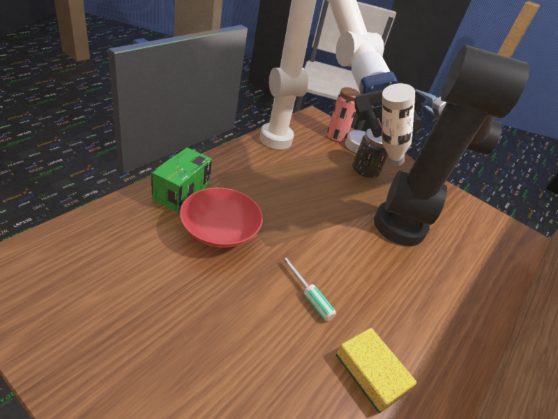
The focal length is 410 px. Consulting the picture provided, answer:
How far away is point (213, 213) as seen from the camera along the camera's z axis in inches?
34.42

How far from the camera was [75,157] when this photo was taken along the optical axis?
85.33 inches

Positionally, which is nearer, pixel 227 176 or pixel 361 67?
pixel 361 67

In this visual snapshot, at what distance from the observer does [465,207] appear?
1.08 metres

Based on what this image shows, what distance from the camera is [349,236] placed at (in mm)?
913

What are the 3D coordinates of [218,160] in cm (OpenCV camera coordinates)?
(-15.2, -12.2, 102.8)

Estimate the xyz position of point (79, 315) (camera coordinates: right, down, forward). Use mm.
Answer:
(-319, 170, 652)

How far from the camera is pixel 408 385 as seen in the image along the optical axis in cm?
63.4

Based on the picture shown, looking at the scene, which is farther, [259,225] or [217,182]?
[217,182]

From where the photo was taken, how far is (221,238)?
82.9cm

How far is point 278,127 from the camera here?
108.8 centimetres

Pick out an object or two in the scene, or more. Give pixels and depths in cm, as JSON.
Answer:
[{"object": "jar", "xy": [342, 114], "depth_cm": 114.5}, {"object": "bowl", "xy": [221, 216], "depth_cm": 87.5}, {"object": "screwdriver", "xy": [314, 295], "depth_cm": 74.0}]

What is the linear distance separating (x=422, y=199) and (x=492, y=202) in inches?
81.06

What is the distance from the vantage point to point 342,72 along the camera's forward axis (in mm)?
2527

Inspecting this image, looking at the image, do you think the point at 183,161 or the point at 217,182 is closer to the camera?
the point at 183,161

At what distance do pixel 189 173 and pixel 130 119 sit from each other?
1300 millimetres

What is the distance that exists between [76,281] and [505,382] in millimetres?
711

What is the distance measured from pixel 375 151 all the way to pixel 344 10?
34.3 centimetres
